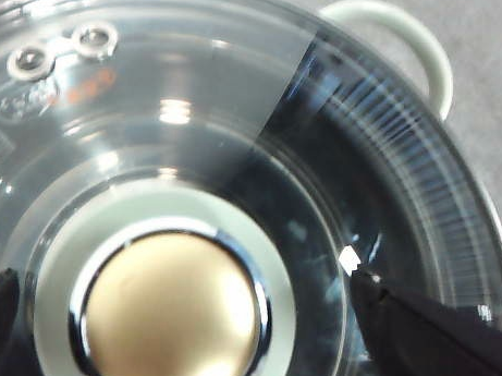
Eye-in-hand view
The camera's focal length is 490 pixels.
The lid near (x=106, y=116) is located 9 centimeters from the end effector's fingertips.
